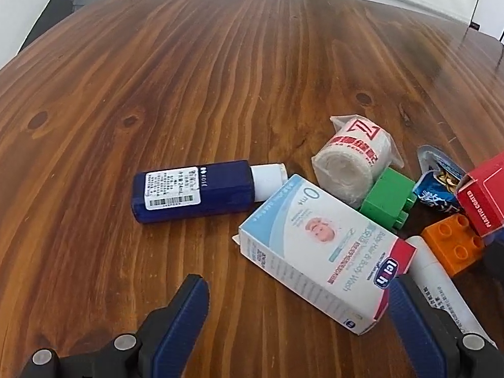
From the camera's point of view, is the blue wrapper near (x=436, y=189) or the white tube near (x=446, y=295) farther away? the blue wrapper
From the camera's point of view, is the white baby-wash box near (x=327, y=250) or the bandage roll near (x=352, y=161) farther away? the bandage roll
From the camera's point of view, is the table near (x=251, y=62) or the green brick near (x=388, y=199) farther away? the table
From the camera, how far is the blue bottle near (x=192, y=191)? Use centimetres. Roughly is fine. 15 cm
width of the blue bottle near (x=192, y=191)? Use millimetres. 27 mm
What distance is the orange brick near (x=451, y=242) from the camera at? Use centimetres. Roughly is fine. 15 cm
